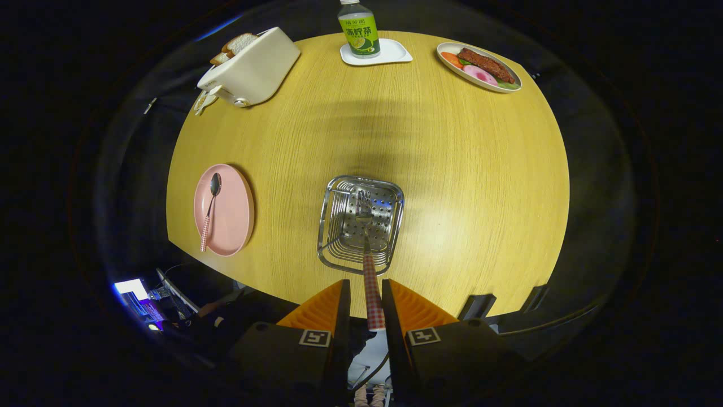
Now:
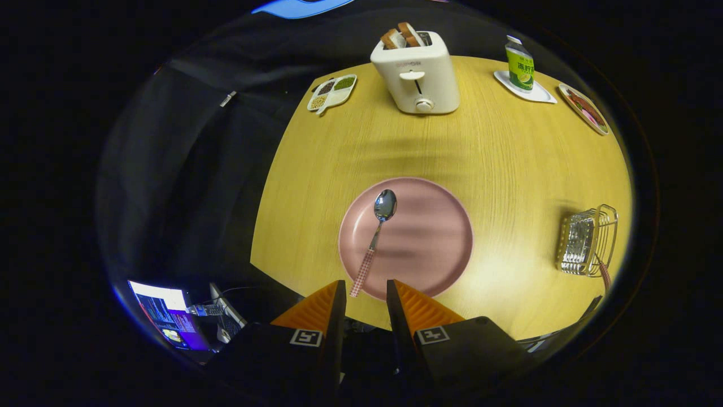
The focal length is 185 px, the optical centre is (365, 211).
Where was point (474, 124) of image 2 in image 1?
[282, 105]
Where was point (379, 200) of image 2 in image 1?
[212, 181]
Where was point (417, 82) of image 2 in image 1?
[224, 90]
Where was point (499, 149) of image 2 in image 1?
[292, 126]
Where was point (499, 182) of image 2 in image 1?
[282, 157]
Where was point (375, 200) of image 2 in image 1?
[210, 182]
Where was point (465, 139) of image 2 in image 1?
[268, 123]
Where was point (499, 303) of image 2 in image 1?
[292, 263]
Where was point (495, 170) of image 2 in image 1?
[282, 147]
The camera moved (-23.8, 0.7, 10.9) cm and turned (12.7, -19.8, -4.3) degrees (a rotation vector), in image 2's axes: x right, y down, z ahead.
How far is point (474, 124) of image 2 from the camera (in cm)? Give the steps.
In image 1: (282, 105)
Lens distortion: too large to triangulate
Estimated depth ~ 26.3 cm
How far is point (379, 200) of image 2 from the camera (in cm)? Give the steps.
In image 1: (212, 181)
Lens distortion: too large to triangulate
Estimated depth ~ 30.7 cm
